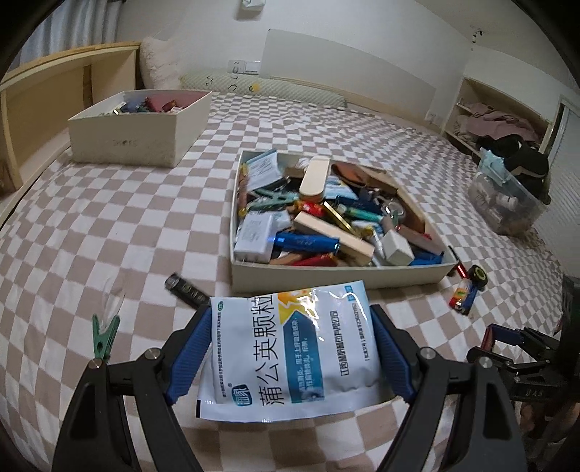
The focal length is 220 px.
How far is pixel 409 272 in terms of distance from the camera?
244mm

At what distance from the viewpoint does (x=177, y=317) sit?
18.7cm

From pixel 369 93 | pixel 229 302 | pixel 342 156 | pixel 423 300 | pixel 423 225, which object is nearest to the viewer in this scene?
pixel 229 302

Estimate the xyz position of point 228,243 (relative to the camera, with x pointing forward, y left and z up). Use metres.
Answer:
(0.272, 0.075, 0.006)

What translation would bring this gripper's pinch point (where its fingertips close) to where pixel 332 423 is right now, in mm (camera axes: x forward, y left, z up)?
(12, -38, -113)

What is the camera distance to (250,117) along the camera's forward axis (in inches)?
25.21

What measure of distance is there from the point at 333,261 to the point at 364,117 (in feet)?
3.588

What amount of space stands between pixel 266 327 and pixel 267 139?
0.547 meters

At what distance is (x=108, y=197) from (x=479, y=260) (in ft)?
2.394

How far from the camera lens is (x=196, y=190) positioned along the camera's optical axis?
0.338 metres

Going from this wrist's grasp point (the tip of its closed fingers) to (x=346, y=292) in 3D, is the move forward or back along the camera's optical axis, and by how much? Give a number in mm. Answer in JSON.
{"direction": "back", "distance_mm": 22}

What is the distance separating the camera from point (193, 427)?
0.117 m

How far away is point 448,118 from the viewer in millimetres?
1156

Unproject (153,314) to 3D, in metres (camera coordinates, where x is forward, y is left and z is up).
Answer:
(0.180, 0.129, -0.063)

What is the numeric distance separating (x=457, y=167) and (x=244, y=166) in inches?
42.47

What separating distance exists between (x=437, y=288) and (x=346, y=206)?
19.4 cm

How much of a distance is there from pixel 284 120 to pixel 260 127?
0.376 ft

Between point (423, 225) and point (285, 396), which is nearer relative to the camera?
point (285, 396)

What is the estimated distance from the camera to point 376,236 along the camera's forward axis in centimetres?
26.7

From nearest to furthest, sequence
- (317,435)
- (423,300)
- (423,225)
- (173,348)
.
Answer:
(173,348) → (317,435) → (423,300) → (423,225)

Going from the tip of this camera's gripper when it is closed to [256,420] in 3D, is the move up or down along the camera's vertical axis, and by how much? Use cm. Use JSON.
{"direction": "down", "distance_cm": 4.1}

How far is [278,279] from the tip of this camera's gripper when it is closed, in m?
0.085

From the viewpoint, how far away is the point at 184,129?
37.0 cm

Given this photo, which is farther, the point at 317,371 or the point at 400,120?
the point at 400,120

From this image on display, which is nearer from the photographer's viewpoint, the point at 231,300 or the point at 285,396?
the point at 285,396

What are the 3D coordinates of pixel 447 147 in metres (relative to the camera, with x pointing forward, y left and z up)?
(1.038, -1.019, 0.644)

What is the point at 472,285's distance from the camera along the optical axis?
28.4cm
